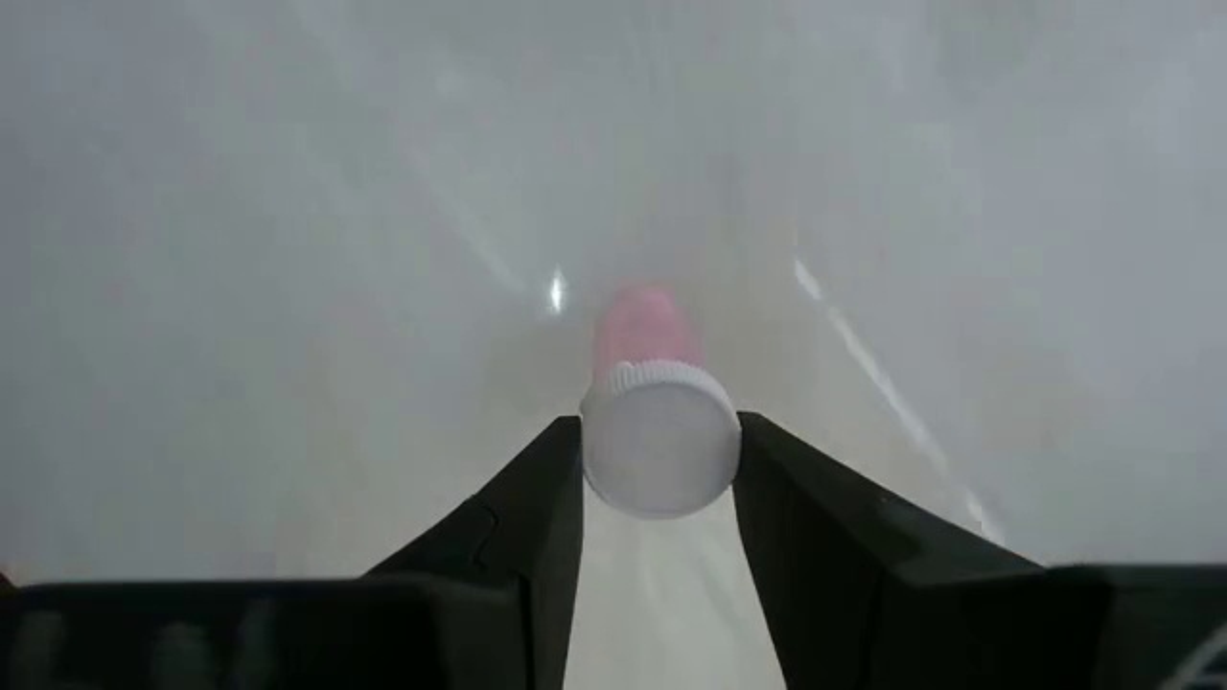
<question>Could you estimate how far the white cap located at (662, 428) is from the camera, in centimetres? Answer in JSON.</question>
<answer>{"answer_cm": 9.7}</answer>
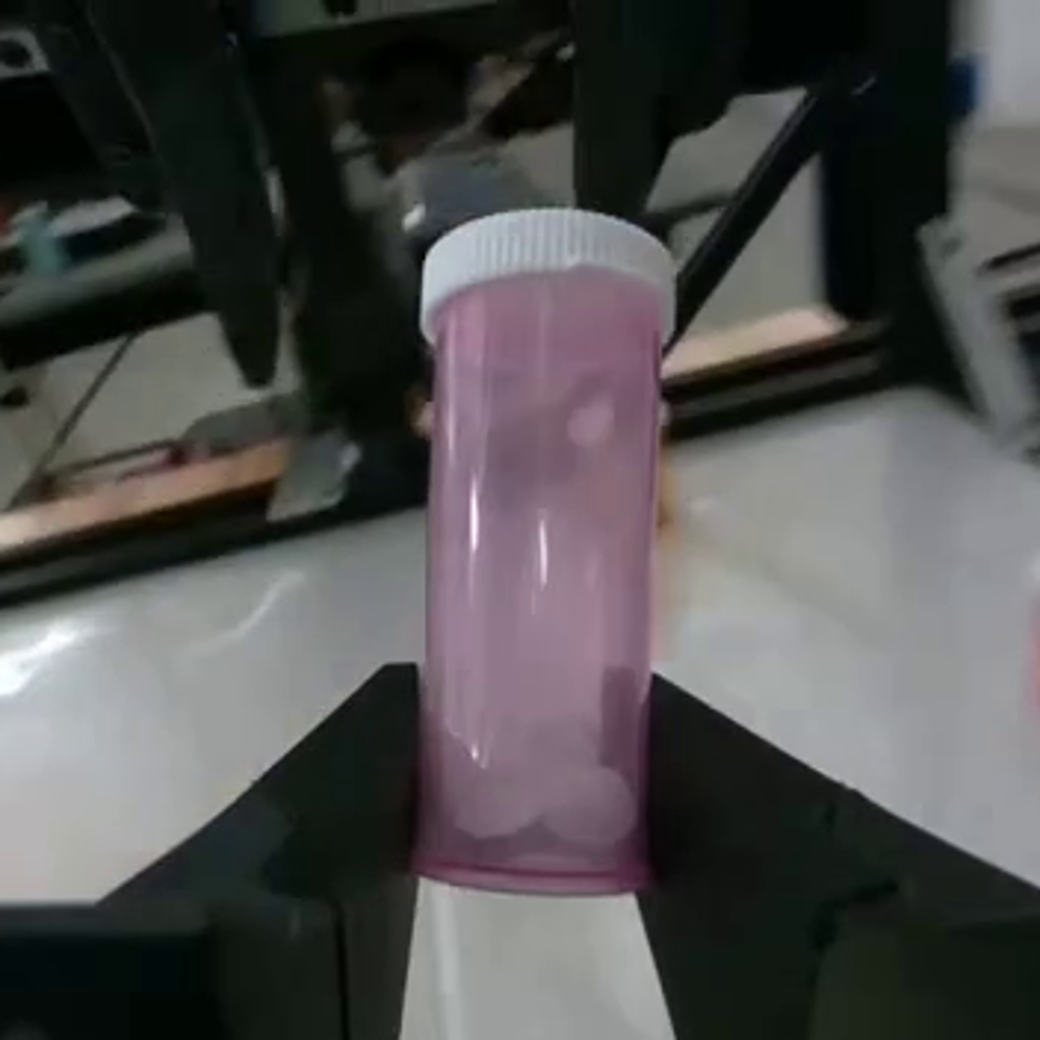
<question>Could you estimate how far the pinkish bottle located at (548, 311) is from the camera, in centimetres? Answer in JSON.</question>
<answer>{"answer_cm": 9.2}</answer>
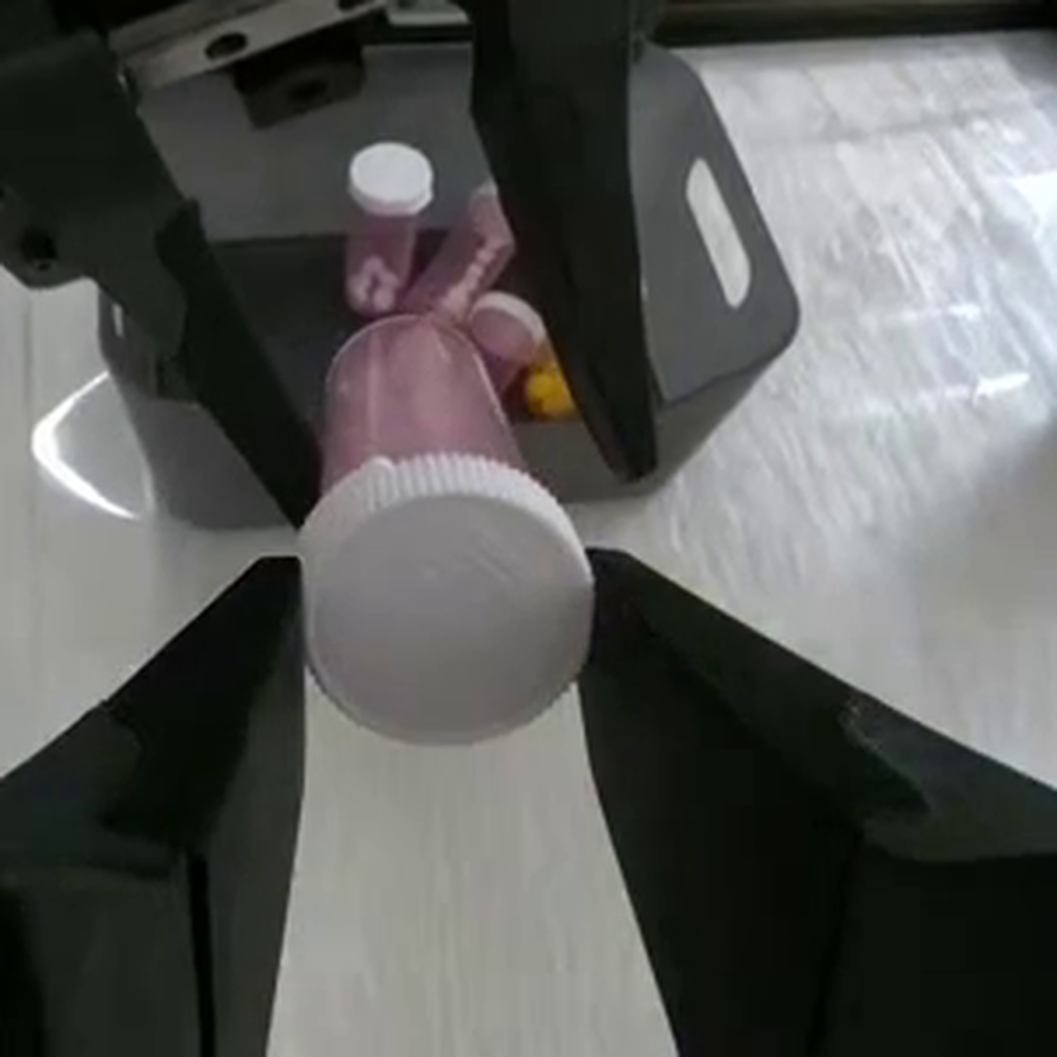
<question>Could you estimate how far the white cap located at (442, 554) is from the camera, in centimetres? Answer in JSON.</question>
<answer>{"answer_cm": 9.2}</answer>
